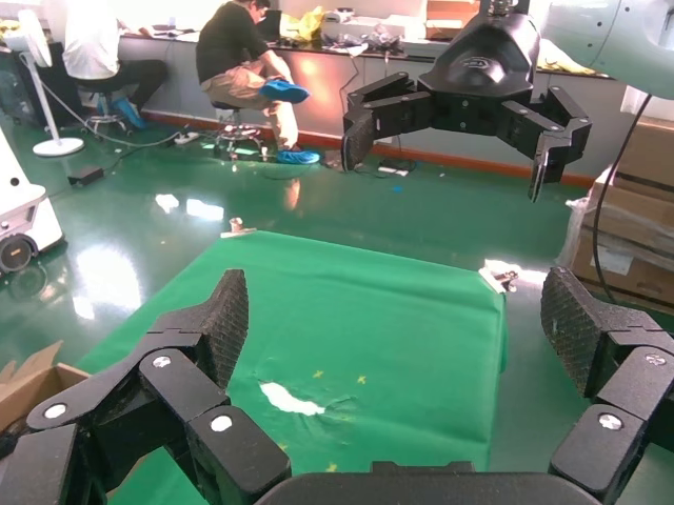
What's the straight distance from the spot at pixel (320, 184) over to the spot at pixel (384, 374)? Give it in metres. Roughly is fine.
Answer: Approximately 2.4 meters.
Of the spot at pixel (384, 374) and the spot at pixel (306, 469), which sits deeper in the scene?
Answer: The spot at pixel (384, 374).
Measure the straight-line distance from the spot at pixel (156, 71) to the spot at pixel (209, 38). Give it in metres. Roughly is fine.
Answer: Approximately 1.2 meters.
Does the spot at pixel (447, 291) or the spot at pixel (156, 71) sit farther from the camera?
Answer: The spot at pixel (156, 71).
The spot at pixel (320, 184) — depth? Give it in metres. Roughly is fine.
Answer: Approximately 3.0 meters.
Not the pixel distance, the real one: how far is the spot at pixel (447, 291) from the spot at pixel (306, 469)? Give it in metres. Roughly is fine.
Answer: Approximately 0.4 meters.
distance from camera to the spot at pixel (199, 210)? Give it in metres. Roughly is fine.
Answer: Approximately 2.7 meters.
